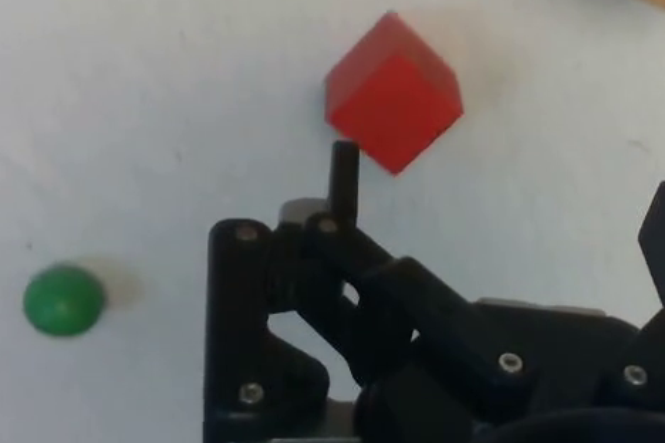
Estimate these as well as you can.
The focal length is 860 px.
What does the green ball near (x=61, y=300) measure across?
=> 4.4 cm
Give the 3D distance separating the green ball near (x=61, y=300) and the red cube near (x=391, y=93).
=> 23.3 cm
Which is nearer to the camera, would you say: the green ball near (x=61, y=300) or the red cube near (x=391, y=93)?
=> the red cube
